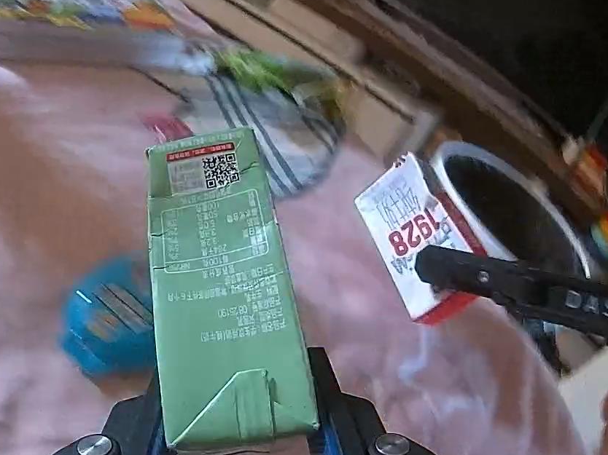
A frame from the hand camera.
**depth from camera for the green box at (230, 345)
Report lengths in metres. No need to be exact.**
~0.09 metres

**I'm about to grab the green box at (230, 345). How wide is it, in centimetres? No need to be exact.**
~3 centimetres

